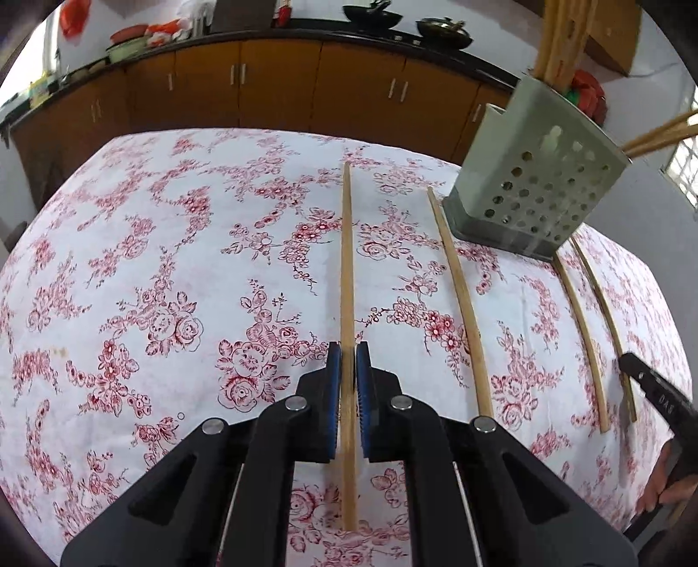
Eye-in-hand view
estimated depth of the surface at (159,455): 8.0 cm
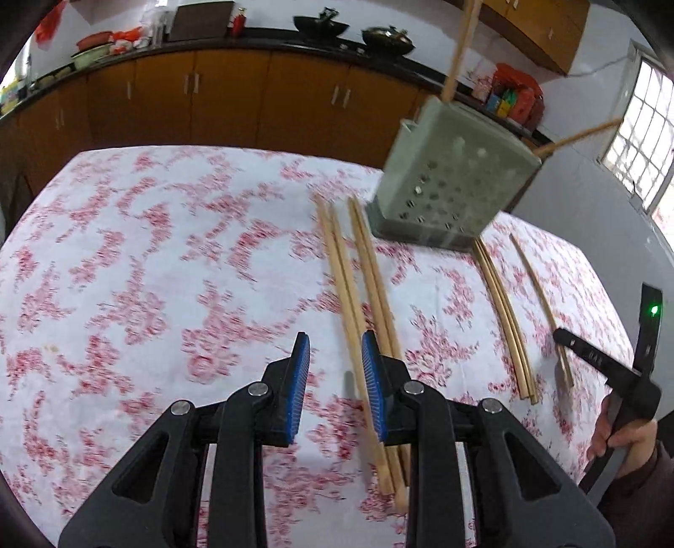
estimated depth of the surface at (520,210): 162.6 cm
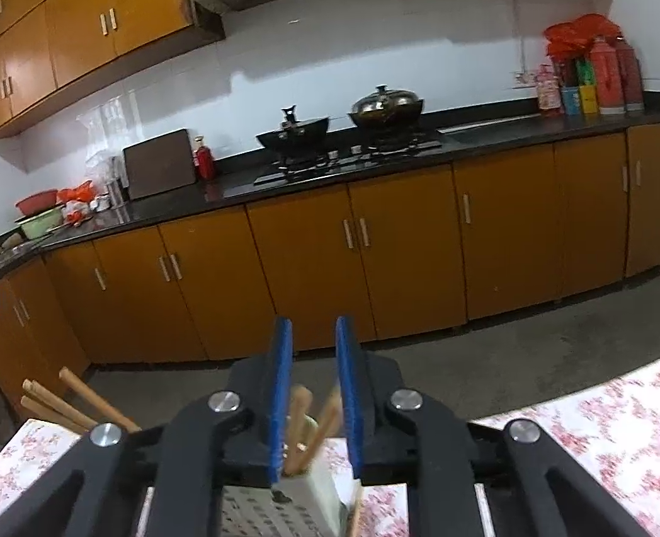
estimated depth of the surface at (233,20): 158.0 cm
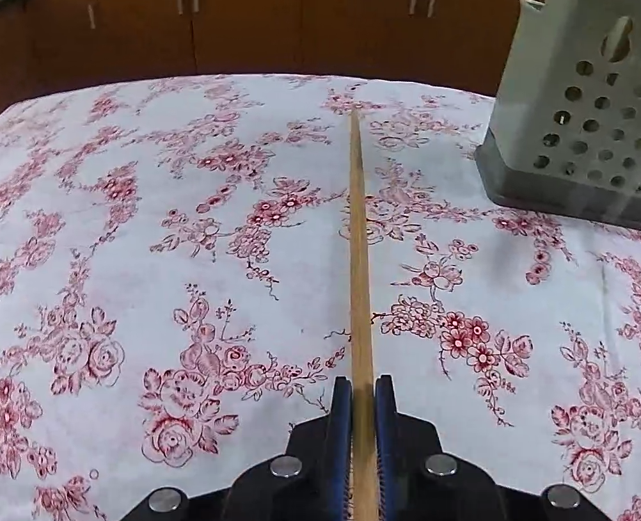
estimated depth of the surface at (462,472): 6.9 cm
